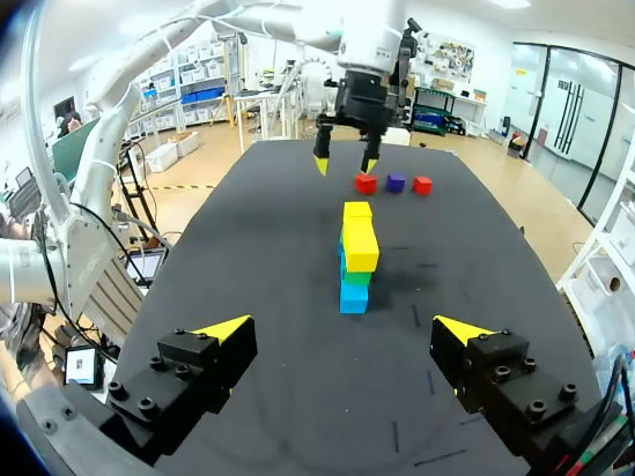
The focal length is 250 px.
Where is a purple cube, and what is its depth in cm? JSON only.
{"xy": [394, 184], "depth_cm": 50.9}
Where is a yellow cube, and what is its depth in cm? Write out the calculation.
Position in the image: (361, 243)
Edges: (344, 244), (377, 244)
Apparent size = 377 - 344 = 33 px
True size ~ 3.4 cm
Distance from the camera = focal length * true size / apparent size = 250 * 3.4 / 33 = 25.8 cm
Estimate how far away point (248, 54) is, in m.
3.090
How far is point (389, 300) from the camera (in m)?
0.304
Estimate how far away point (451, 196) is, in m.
0.529
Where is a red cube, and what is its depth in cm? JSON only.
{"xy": [422, 184], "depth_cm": 51.0}
